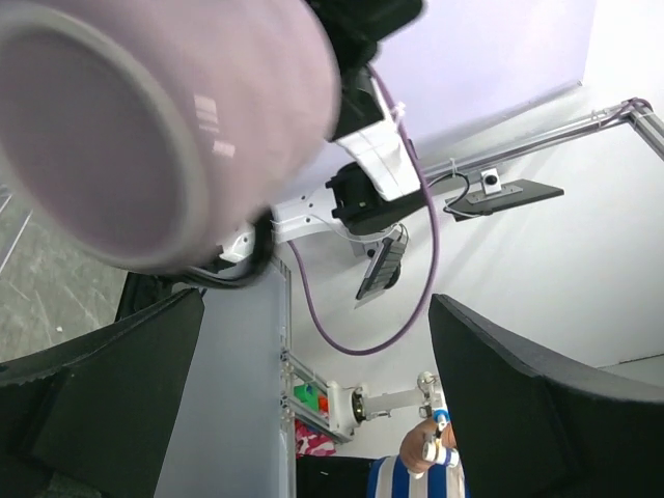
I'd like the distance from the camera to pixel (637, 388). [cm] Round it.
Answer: 6 centimeters
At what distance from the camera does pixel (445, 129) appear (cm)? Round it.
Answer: 92 centimeters
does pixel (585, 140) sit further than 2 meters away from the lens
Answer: no
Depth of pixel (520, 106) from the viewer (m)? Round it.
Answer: 0.91 meters
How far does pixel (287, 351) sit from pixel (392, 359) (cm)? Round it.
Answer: 86 centimeters
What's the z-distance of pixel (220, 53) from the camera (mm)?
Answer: 99 millimeters
